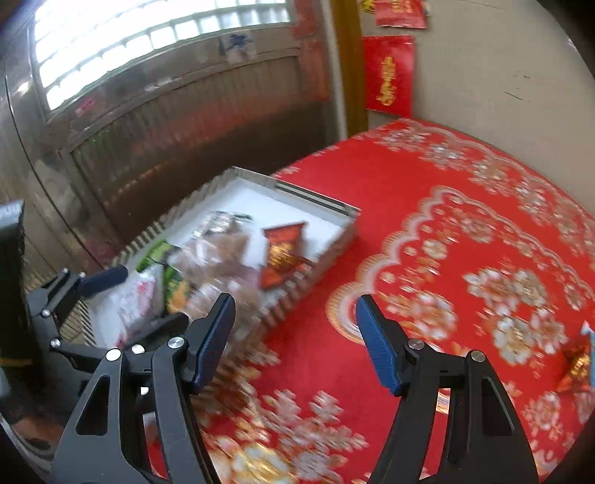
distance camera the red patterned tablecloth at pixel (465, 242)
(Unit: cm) approximately 21.9 centimeters
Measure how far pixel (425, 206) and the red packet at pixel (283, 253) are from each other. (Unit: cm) approximately 20.3 centimeters
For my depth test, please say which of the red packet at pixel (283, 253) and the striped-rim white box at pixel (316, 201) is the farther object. the striped-rim white box
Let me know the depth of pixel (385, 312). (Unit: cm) approximately 18.8 centimeters
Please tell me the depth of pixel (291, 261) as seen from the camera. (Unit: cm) approximately 21.2 centimeters
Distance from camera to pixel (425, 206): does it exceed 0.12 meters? yes
